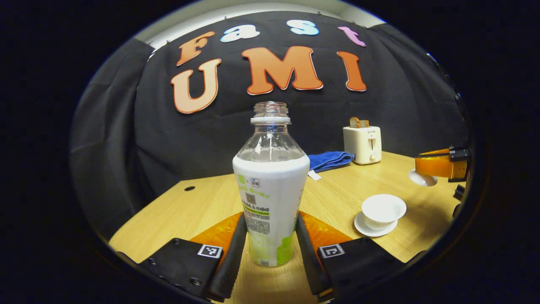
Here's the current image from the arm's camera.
Relative to the camera, is the blue towel seen at (331, 159) nearer than the wooden table seen at (198, 202)?

no

Where along the depth axis is the surface at (276, 93), counting from the camera, in centimetres? Just the number.

53.6

quick check: the surface at (239, 246) or the white toaster seen at (363, 144) closer to cam?

surface at (239, 246)

Is the surface at (336, 115) less than 90 cm out from the lens?

yes

The blue towel seen at (331, 159) from the wooden table seen at (198, 202), distance, in centimetres? Just the number.

51.9

Looking at this photo, what's the depth of the surface at (236, 198), in centimetres? Just the number.

37.9

